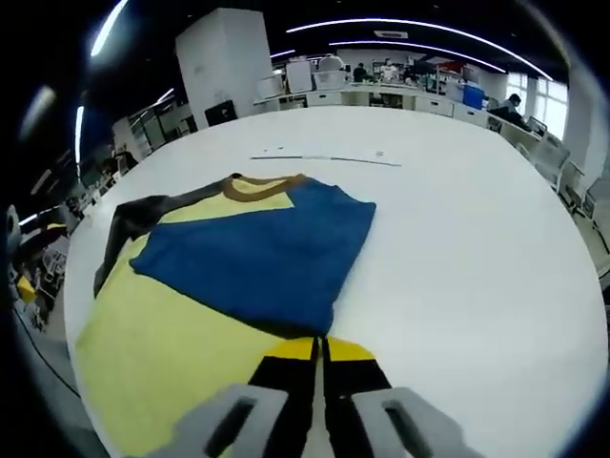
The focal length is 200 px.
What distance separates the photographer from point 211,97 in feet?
6.263

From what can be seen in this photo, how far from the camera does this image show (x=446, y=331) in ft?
0.370

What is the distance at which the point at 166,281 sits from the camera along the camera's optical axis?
0.571ft

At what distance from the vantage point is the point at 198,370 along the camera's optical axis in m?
0.111

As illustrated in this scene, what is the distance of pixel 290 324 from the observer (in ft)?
0.412

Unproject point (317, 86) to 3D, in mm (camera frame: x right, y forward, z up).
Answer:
(21, 1696, 1715)

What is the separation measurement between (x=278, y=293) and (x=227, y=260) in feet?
0.231

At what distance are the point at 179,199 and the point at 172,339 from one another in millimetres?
256

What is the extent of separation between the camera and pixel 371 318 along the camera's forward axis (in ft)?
0.434

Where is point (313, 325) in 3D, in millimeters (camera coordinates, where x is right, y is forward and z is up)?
(-2, 122, -53)

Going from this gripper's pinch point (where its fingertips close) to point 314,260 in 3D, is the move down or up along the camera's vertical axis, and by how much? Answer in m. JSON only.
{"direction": "up", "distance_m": 0.042}

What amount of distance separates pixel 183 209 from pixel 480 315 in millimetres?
394

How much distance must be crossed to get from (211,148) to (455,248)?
70.3 centimetres

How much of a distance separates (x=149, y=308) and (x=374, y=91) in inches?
92.96

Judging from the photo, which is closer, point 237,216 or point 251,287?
point 251,287

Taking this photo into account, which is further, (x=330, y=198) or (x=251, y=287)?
(x=330, y=198)

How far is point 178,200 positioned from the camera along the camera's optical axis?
28.6 centimetres

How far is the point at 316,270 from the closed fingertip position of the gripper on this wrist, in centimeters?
4.5

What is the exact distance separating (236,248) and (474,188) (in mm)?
331

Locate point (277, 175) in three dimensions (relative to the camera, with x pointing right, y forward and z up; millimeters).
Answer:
(-60, 302, 109)

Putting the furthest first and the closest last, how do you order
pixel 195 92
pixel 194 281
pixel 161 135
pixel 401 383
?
pixel 161 135, pixel 195 92, pixel 194 281, pixel 401 383

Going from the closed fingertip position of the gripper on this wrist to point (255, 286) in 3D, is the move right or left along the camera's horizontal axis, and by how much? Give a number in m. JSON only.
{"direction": "left", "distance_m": 0.058}

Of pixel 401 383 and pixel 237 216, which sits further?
pixel 237 216

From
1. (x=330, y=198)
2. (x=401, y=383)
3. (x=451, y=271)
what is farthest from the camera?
(x=330, y=198)

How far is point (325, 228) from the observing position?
0.630 feet

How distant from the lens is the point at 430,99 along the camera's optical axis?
1345mm

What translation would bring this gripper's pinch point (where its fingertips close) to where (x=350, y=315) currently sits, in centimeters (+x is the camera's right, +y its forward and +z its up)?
(1.3, 0.8, 0.4)
